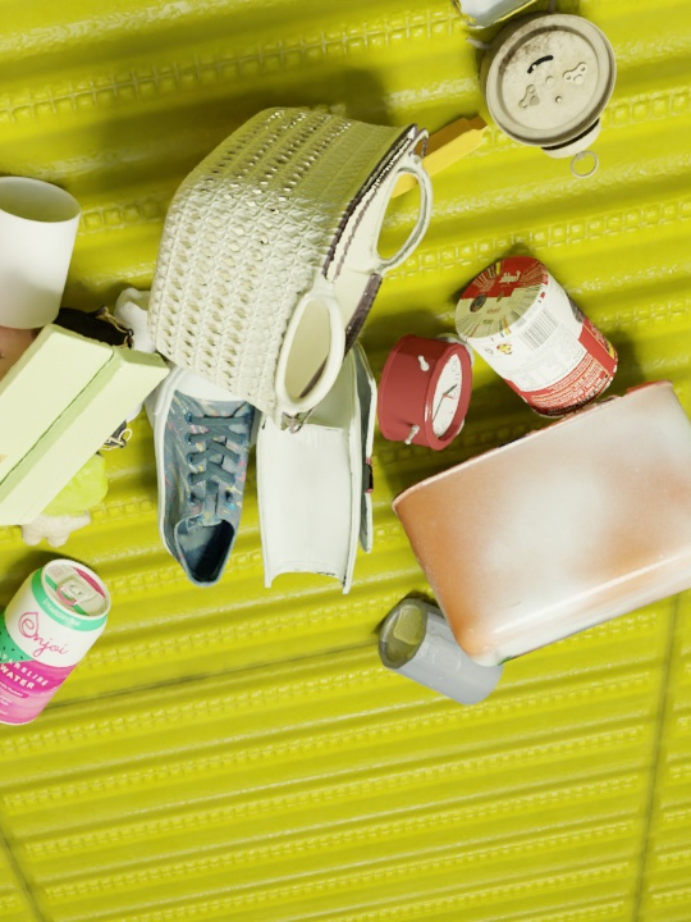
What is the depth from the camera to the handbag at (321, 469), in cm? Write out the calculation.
Edge pixels: (350, 350), (347, 592)
Real size parallel to the image plane ~ 20.9 cm
Size in pixels = sqrt((350 - 347)**2 + (592 - 350)**2) = 242 px
Focal length ~ 1170 px
Depth = focal length * real size / size in pixels = 1170 * 20.9 / 242 = 101.0 cm
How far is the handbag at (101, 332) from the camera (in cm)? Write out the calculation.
Edge pixels: (71, 307), (125, 446)
Real size parallel to the image plane ~ 12.1 cm
Size in pixels = sqrt((125 - 71)**2 + (446 - 307)**2) = 149 px
Depth = focal length * real size / size in pixels = 1170 * 12.1 / 149 = 95.0 cm
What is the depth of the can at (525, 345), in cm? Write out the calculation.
Edge pixels: (476, 275), (598, 396)
Real size parallel to the image plane ~ 14.5 cm
Size in pixels = sqrt((598 - 476)**2 + (396 - 275)**2) = 172 px
Depth = focal length * real size / size in pixels = 1170 * 14.5 / 172 = 98.6 cm
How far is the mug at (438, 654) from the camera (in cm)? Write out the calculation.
Edge pixels: (382, 621), (499, 680)
Real size parallel to the image plane ~ 13.6 cm
Size in pixels = sqrt((499 - 382)**2 + (680 - 621)**2) = 131 px
Depth = focal length * real size / size in pixels = 1170 * 13.6 / 131 = 121.5 cm
